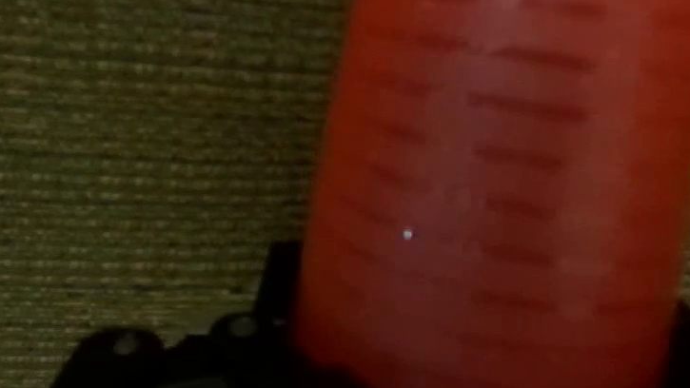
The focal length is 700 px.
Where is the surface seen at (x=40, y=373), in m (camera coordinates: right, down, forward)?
(-0.074, 0.043, 0.165)

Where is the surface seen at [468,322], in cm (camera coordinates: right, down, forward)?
(1.9, 2.0, 10.6)

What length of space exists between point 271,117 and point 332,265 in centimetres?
4.3

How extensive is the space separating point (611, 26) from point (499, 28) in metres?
0.015

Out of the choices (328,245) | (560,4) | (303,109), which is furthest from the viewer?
(303,109)

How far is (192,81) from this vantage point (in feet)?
0.465

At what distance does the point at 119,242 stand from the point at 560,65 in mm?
101

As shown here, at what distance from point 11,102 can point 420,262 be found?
9.0 cm

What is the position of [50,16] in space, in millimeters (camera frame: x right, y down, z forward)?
(-57, -34, 133)

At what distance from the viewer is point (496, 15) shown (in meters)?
0.101

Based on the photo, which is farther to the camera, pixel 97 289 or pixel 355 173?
pixel 97 289

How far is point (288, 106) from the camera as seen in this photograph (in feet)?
0.480

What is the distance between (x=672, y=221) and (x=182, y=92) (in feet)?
0.307

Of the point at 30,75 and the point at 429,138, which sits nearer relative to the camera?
the point at 429,138

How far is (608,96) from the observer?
102mm

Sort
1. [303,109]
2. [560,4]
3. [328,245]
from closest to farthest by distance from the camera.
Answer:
[560,4]
[328,245]
[303,109]

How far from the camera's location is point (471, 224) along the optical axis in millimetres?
105

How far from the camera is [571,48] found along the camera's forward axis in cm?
10.0

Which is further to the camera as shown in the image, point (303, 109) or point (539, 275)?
point (303, 109)

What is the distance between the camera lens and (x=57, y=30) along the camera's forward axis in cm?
13.4

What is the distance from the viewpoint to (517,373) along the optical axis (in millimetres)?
106

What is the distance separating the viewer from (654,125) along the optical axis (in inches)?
4.20

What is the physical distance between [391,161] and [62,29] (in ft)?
0.238
